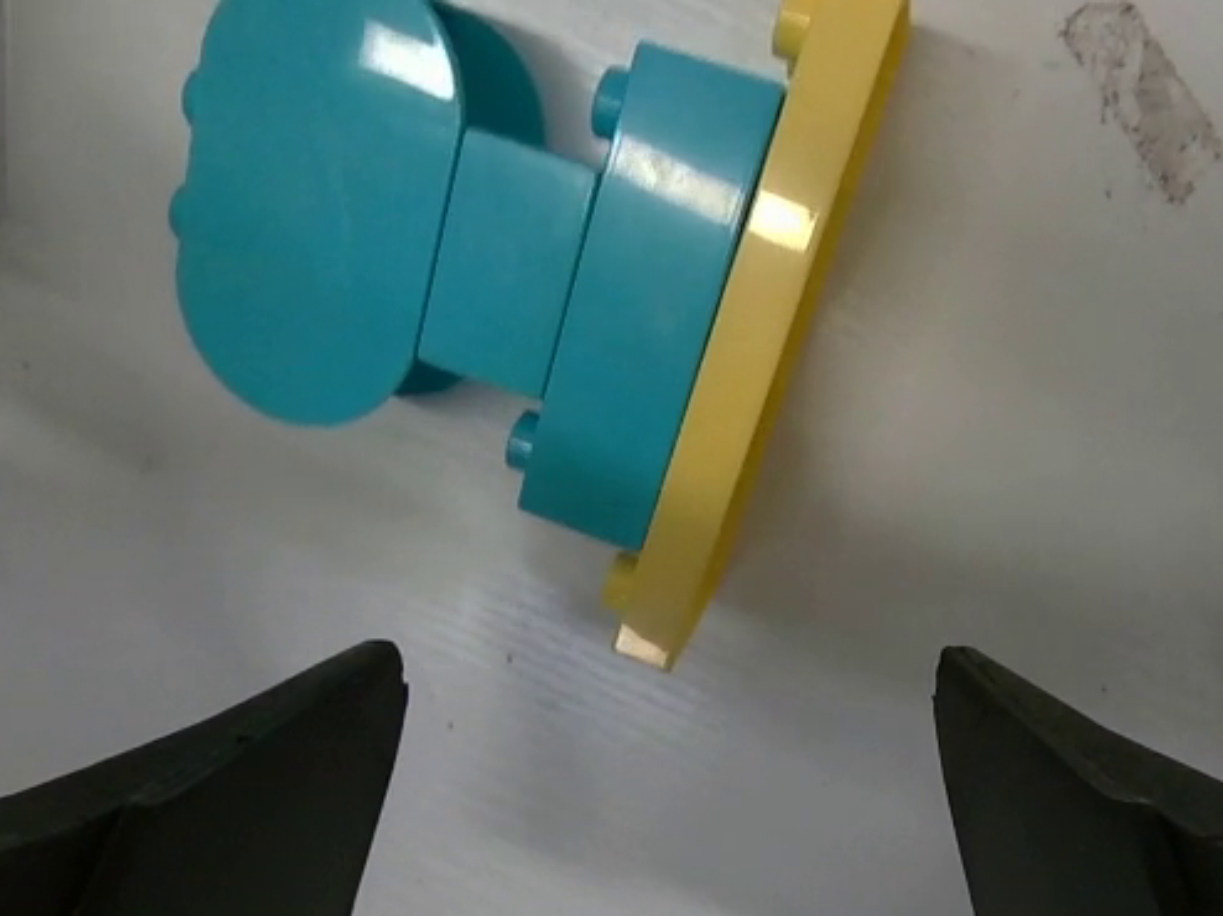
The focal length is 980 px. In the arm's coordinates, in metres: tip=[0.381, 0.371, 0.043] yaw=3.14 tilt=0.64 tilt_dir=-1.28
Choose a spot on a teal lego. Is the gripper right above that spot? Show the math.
Teal lego: pixel (387, 238)
Spot straight below the gripper: (664, 667)
Offset right in the image ≈ -0.035 m
Offset up in the image ≈ 0.063 m
Image right, in the arm's axes = (cos(yaw), sin(yaw)) = (cos(3.14), sin(3.14)) = (-1.000, 0.002)
Image up, in the arm's axes = (-sin(yaw), cos(yaw)) = (-0.002, -1.000)
Move = offset right * image right + offset up * image up = -0.035 * (-1.000, 0.002) + 0.063 * (-0.002, -1.000) = (0.035, -0.063) m
Target = tip + move = (0.381, 0.371) + (0.035, -0.063) = (0.416, 0.308) m
Length of the move = sqrt(0.035^2 + (-0.063)^2) = 0.072 m
Lined up (within 0.02 m)? 0.072 >= 0.02, so no
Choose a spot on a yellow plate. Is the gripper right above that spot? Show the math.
Yellow plate: pixel (842, 28)
Spot straight below the gripper: (664, 667)
Offset right in the image ≈ 0.025 m
Offset up in the image ≈ 0.086 m
Image right, in the arm's axes = (cos(yaw), sin(yaw)) = (cos(3.14), sin(3.14)) = (-1.000, 0.002)
Image up, in the arm's axes = (-sin(yaw), cos(yaw)) = (-0.002, -1.000)
Move = offset right * image right + offset up * image up = 0.025 * (-1.000, 0.002) + 0.086 * (-0.002, -1.000) = (-0.025, -0.086) m
Target = tip + move = (0.381, 0.371) + (-0.025, -0.086) = (0.356, 0.285) m
Length of the move = sqrt((-0.025)^2 + (-0.086)^2) = 0.090 m
Lined up (within 0.02 m)? 0.090 >= 0.02, so no
